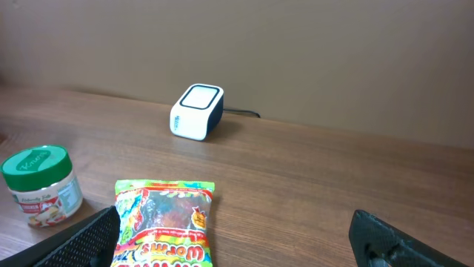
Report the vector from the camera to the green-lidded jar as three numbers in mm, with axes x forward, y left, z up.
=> 274, 223, -60
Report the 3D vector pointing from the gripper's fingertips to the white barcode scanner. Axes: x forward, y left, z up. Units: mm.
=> 404, 77, 78
